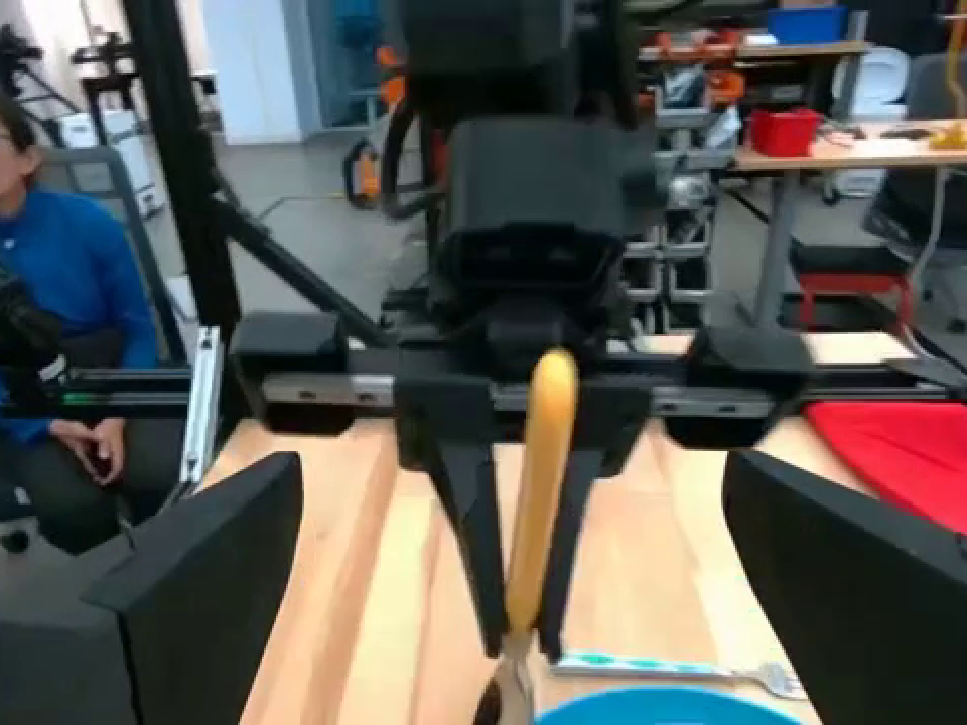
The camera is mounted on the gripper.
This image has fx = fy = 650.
(1) how far left right up down to get on the fork at 613,663
Measure in centimeters.
Solution: 9.1 centimetres to the right, 25.7 centimetres down
(2) Report the depth value at the fork at 613,663. Measure in centimeters.
Solution: 39.9 centimetres
